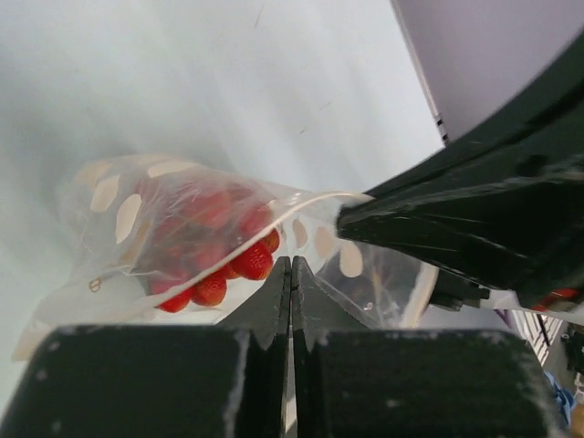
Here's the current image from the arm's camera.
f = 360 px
Q1. Need the camera-distance difference: the spot at 512,46 minus the spot at 160,105. Answer in cm. Use a full sentence.
A1. Along the optical axis, the spot at 512,46 is offset behind the spot at 160,105 by 18.0 cm.

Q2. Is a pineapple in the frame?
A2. Nope.

Q3. Which is further off, the red fake food seen at 210,290 or the spot at 223,80? Use a full sentence.
A3. Of the red fake food seen at 210,290 and the spot at 223,80, the camera is farther from the spot at 223,80.

